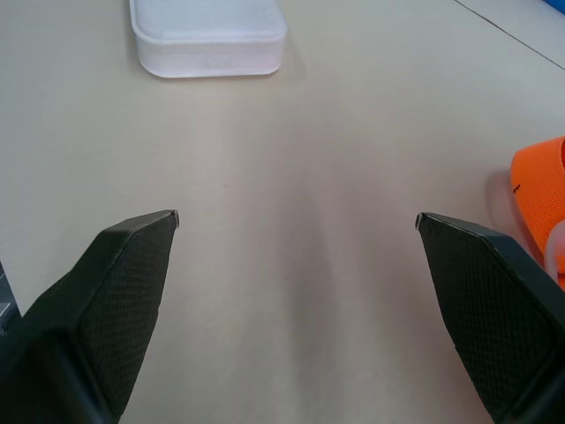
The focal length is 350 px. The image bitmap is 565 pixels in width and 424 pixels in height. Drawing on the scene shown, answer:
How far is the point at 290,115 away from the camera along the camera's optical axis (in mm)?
197

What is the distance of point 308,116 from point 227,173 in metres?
0.06

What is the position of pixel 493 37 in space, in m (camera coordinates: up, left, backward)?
(0.146, -0.180, -0.287)

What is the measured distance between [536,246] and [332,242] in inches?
4.09

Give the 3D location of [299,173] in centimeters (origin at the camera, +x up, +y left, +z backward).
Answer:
(1.9, -1.1, -17.4)

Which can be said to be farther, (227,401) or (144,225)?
(227,401)

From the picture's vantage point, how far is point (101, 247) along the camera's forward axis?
2.63 inches

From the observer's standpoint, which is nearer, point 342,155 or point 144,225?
point 144,225

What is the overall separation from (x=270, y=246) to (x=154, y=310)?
73 mm

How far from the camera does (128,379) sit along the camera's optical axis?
6.8 cm

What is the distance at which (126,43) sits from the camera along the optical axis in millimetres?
207

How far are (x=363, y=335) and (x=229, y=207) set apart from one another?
7.7 centimetres

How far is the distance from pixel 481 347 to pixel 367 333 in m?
0.07

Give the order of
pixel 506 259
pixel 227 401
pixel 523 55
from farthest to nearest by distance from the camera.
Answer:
pixel 523 55
pixel 227 401
pixel 506 259

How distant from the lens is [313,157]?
0.596 feet

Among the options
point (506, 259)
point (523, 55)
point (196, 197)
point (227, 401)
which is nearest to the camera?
point (506, 259)

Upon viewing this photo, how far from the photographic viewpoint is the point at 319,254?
0.493 feet

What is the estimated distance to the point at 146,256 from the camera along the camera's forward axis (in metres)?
0.08

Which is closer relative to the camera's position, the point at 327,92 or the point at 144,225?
the point at 144,225

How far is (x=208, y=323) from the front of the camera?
12.6cm

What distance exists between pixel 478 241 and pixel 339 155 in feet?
0.39

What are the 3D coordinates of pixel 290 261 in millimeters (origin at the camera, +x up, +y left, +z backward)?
(-21, -5, -147)

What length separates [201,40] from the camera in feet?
0.59
